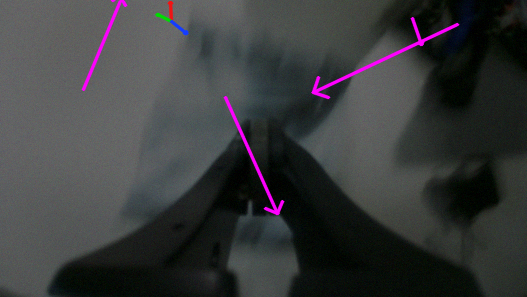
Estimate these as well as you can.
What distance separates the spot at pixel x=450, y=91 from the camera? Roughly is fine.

About 29 centimetres.

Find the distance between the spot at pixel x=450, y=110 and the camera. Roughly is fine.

About 29 centimetres.

